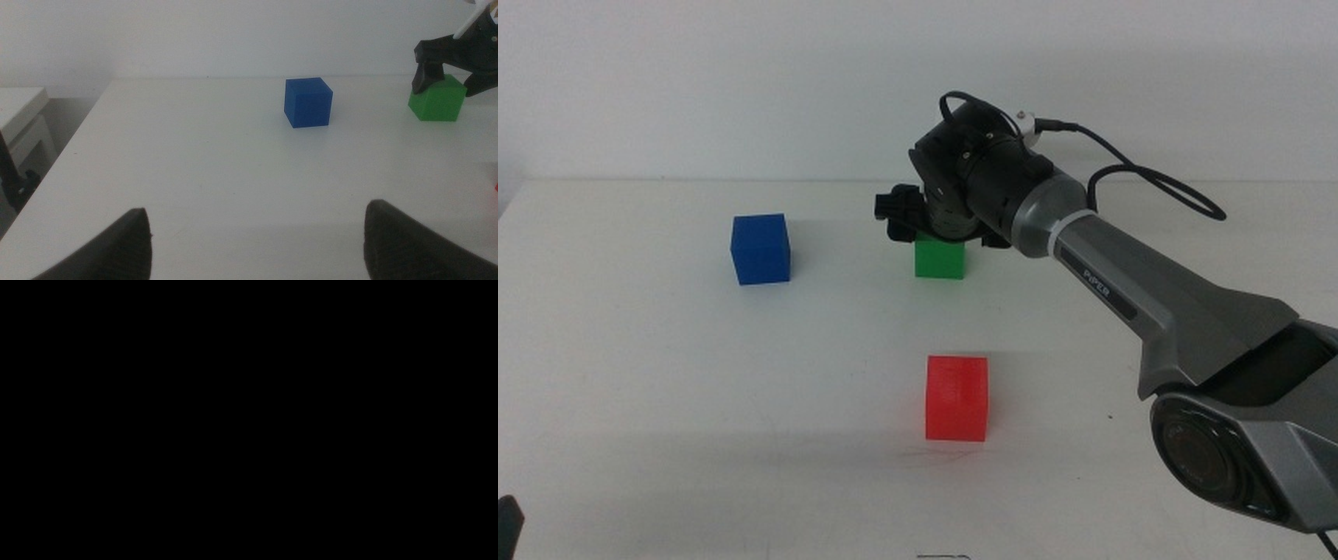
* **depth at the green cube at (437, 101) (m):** 0.480
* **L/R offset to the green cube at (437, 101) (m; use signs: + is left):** -0.252
